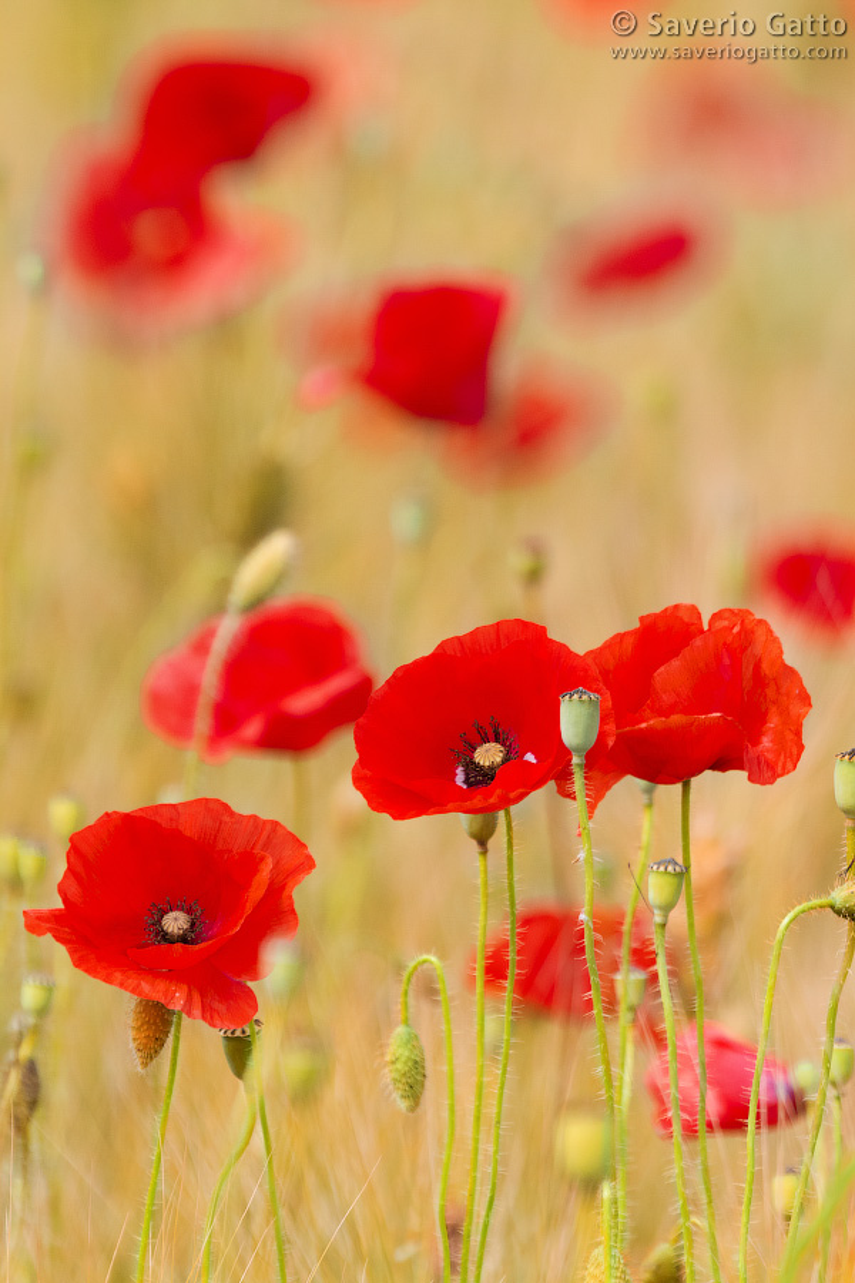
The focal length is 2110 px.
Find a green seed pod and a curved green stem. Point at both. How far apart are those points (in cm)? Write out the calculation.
Green seed pod: at (406, 1068), depth ≈ 61.5 cm
Curved green stem: at (590, 967), depth ≈ 57.1 cm
Offset across the image ≈ 6.2 cm
Depth offset = 61.5 − 57.1 = 4.4 cm
Total distance = √(offset across the image² + depth offset²) = √(6.2² + 4.4²) = 7.6 cm
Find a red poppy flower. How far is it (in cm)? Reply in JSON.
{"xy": [178, 905], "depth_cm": 63.3}
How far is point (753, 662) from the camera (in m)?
0.621
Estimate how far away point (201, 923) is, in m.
0.634
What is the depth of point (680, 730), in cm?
59.3
